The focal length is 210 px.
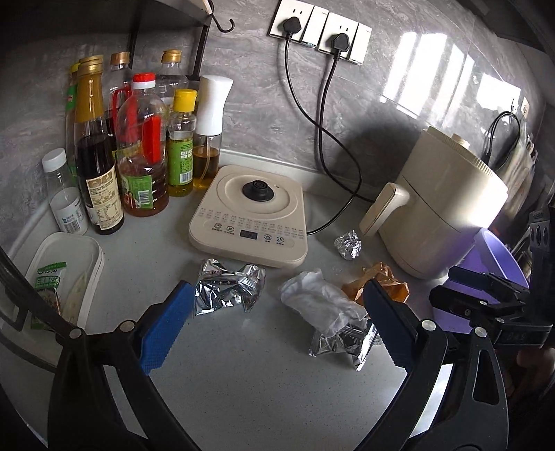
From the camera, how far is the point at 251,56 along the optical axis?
0.296m

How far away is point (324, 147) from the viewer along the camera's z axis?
420mm

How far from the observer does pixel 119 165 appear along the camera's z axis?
234 mm

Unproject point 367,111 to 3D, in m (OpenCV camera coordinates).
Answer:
(0.185, -0.225, 0.364)

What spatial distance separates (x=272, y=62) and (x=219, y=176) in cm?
23.6

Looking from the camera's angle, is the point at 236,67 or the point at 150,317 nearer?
the point at 150,317

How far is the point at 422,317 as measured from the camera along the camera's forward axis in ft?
0.914

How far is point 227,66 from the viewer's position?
0.305 metres

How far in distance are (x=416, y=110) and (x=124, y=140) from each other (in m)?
0.544

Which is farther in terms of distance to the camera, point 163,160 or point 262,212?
point 262,212

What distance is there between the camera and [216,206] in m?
0.317

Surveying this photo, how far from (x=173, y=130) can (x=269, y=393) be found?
1.203 feet

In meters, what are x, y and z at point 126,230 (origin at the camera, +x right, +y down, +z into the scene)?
(-0.228, 0.012, 0.265)

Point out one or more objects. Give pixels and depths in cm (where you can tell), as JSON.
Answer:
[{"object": "cream air fryer", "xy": [447, 215], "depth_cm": 25.9}, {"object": "silver packet", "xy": [341, 342], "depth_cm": 19.3}, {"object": "cream induction cooker", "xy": [249, 215], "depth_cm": 32.3}, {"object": "white crumpled tissue", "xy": [319, 302], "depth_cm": 23.1}, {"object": "silver foil wrapper", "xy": [227, 291], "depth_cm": 21.9}, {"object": "white tray", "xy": [66, 274]}]

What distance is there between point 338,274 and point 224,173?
0.274 metres

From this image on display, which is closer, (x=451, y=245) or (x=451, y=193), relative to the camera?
(x=451, y=193)

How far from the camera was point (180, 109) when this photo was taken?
258 mm

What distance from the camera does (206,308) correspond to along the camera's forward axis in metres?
0.214
